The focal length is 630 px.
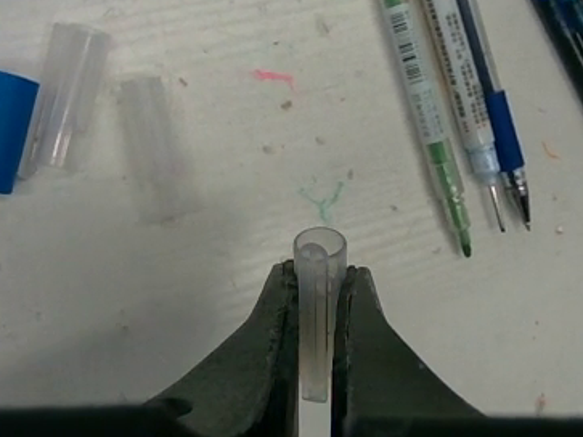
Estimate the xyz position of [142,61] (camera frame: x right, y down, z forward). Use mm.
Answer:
(-43, -46, 187)

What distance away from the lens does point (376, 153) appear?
0.697 ft

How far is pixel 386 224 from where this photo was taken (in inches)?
8.50

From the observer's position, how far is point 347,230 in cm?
21.2

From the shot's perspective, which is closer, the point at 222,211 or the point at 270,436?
the point at 270,436

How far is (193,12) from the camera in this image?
0.623 ft

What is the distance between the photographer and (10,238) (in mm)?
181

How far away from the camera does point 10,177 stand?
0.560ft

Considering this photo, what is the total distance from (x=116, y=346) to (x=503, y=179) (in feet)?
0.470

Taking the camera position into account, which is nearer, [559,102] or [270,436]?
[270,436]

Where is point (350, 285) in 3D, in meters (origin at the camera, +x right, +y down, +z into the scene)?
(0.012, 0.014, 0.130)

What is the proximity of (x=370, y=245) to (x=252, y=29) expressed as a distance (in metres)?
0.081

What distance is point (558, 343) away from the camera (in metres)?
0.245

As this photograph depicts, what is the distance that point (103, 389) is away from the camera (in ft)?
0.633

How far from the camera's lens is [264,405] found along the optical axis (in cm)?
7.6

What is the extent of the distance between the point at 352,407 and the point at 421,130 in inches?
5.95

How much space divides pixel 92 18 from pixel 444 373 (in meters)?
0.167

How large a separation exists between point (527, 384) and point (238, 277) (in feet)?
0.412

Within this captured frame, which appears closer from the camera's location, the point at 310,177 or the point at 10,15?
the point at 10,15

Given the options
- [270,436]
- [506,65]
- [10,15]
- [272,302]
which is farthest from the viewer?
[506,65]

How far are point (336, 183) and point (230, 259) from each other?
4.2 centimetres

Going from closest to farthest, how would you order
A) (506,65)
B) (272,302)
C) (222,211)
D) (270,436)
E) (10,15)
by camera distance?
(270,436), (272,302), (10,15), (222,211), (506,65)

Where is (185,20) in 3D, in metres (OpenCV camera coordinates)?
(-0.032, -0.060, 0.189)
